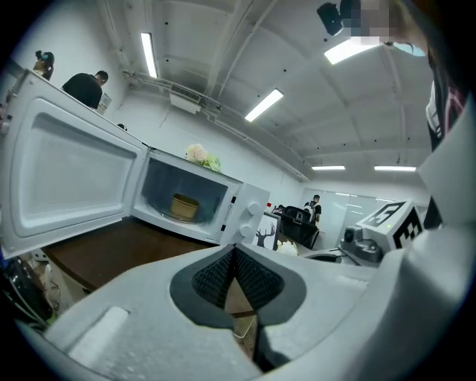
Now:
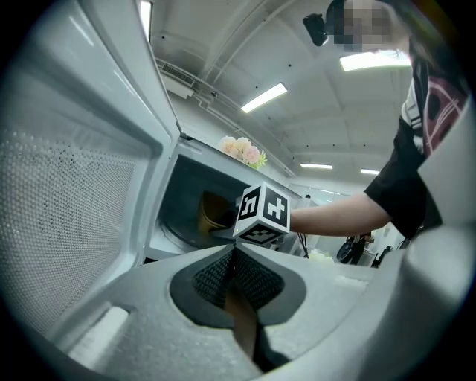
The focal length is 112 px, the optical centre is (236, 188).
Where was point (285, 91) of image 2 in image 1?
[281, 96]
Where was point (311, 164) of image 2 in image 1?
[322, 167]
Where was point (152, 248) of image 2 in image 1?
[135, 209]
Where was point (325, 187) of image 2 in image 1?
[340, 190]
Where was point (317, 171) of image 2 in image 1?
[330, 173]
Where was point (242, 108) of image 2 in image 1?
[246, 117]
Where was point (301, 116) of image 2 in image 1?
[306, 118]
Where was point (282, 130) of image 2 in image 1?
[290, 135]
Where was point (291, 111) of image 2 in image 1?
[296, 115]
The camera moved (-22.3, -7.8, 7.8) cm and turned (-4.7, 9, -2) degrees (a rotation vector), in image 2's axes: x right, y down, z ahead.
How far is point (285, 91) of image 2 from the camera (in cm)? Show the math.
Same point in image 1: (281, 96)
Lens distortion: too large to triangulate
Estimated depth ≈ 148.6 cm
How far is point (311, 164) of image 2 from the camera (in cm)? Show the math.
Same point in image 1: (322, 167)
Lens distortion: too large to triangulate
Estimated depth ≈ 384.4 cm
